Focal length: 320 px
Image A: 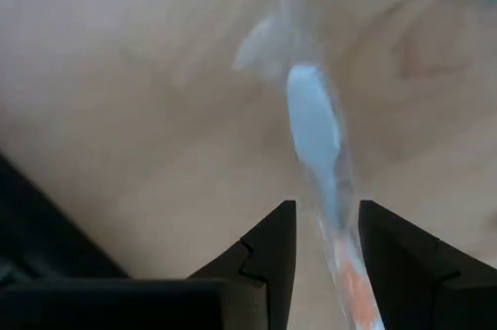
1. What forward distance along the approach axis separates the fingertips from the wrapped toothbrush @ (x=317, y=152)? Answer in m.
0.010 m in the pointing direction.
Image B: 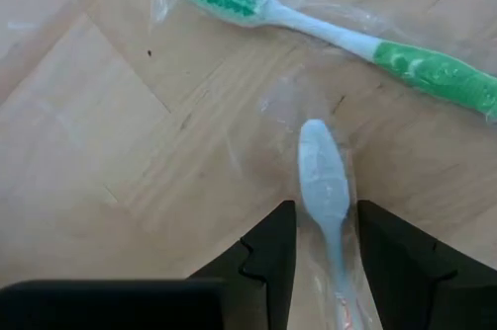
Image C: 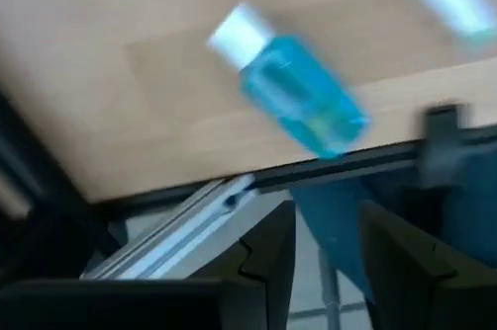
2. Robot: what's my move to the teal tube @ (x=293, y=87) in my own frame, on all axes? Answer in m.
0.011 m to the left, 0.033 m up and 0.064 m forward in the hand's frame.
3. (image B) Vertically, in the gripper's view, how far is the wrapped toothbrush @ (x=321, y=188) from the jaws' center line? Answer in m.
Shift 0.013 m up to line up.
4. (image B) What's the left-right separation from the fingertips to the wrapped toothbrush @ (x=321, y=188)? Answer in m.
I'd say 0.002 m to the left.
